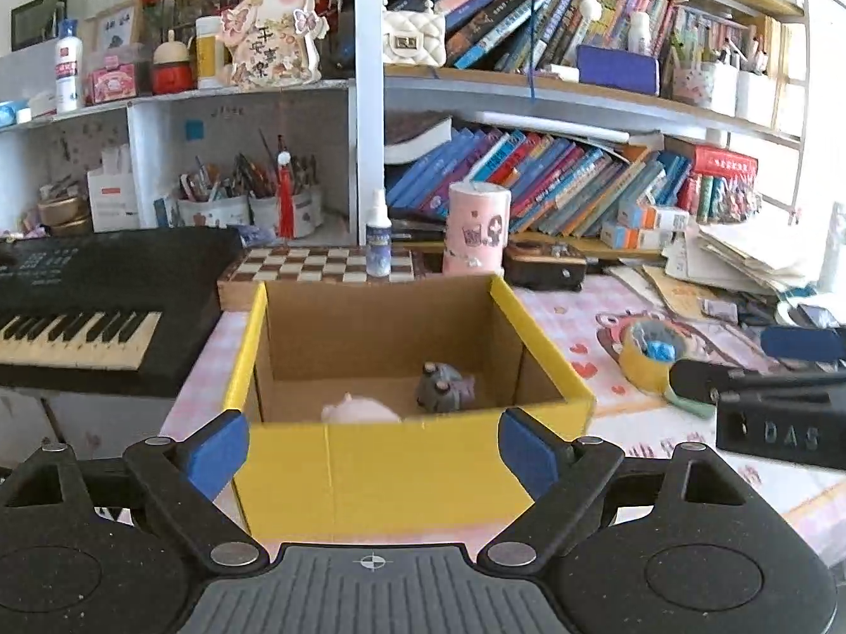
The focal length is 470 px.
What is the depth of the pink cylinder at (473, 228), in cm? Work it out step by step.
Actual size ~ 8.7 cm
Opposite edges: (446, 226), (508, 231)
Size in the image = sqrt((508 - 446)**2 + (231 - 226)**2) = 62 px
Distance from the camera = focal length * actual size / size in the image = 470 * 8.7 / 62 = 66.0 cm
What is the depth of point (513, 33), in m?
0.698
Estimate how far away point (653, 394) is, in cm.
45.9
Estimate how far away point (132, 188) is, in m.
0.777
